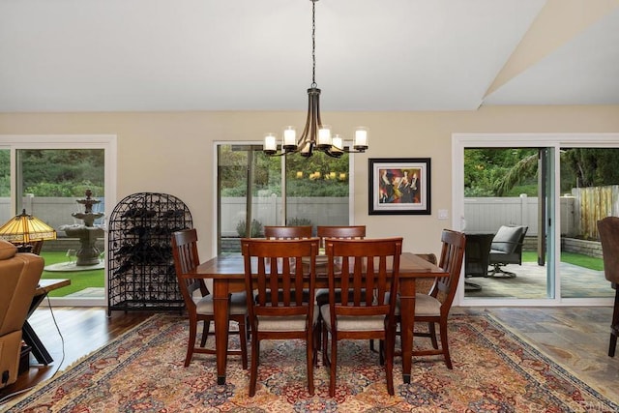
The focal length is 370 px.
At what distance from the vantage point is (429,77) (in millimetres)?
3732

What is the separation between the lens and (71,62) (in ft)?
11.7

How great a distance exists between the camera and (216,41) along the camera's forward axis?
3285 mm

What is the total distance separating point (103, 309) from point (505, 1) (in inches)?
193

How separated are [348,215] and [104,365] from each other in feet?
9.09

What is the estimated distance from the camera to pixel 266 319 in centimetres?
239

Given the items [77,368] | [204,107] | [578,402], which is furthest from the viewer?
[204,107]

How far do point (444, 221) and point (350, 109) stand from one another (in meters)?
1.68

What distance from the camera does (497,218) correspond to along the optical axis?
14.4 feet

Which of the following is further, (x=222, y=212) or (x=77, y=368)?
(x=222, y=212)

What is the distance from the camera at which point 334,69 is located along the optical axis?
364 centimetres

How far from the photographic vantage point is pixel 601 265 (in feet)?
14.3

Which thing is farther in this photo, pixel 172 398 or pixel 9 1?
pixel 9 1

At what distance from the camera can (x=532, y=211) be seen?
4.39m

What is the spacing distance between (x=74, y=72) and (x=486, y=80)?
4.07 metres

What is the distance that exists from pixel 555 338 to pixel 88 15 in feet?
15.8

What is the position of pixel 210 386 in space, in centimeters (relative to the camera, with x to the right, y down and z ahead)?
(-65, 117, 243)

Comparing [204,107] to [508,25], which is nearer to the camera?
[508,25]

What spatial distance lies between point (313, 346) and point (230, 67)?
8.69 feet

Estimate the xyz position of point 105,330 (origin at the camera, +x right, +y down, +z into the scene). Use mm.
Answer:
(-1929, 1173, 3541)

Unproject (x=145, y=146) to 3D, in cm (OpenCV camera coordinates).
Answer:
(-190, -70, 434)

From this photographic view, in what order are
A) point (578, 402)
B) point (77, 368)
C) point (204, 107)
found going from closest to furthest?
point (578, 402) < point (77, 368) < point (204, 107)

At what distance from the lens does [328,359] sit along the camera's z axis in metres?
2.68
